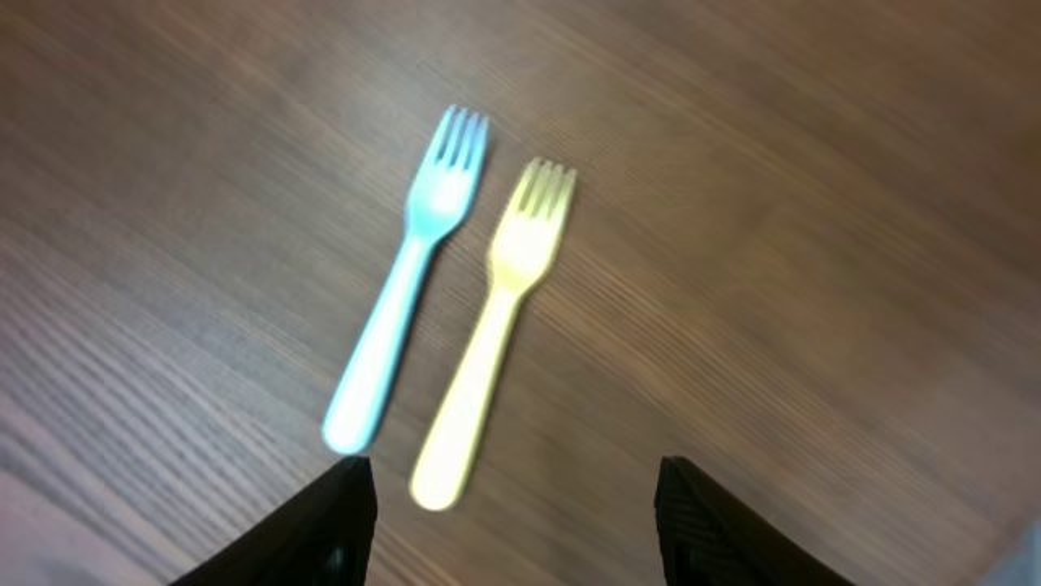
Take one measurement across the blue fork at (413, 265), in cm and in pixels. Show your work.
Physical size ≈ 16.4 cm
Endpoints: (338, 453), (474, 113)
Apparent size = √((474 - 338)² + (453 - 113)²) = 366 px
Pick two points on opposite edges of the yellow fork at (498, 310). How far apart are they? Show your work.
Physical size ≈ 16.5 cm
Endpoints: (421, 507), (556, 165)
Apparent size = √((556 - 421)² + (507 - 165)²) = 368 px
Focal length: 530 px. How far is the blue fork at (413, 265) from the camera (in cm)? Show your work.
Depth = focal length · physical size / apparent size = 530 · 16.4 / 366 = 23.7 cm
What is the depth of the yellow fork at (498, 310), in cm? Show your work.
Depth = focal length · physical size / apparent size = 530 · 16.5 / 368 = 23.8 cm
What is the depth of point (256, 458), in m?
0.247
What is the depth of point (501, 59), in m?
0.235
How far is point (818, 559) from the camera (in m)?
0.239
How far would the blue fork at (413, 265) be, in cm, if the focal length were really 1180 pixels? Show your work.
Depth = focal length · physical size / apparent size = 1180 · 16.4 / 366 = 52.9 cm
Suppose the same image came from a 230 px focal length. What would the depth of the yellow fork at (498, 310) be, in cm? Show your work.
Depth = focal length · physical size / apparent size = 230 · 16.5 / 368 = 10.3 cm
